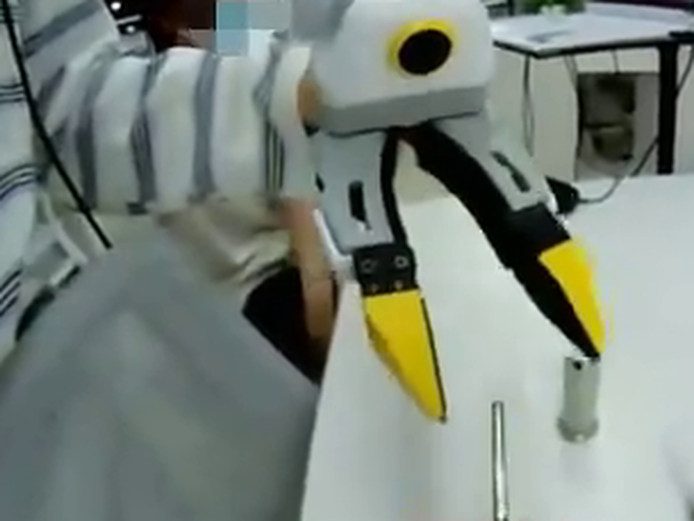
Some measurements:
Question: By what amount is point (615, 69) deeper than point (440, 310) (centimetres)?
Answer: 123

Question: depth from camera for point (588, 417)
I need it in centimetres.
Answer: 22

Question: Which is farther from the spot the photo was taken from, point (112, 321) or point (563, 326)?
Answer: point (112, 321)

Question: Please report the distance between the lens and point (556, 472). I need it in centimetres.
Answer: 22

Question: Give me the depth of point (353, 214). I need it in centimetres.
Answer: 20

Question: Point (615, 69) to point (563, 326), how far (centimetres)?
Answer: 188

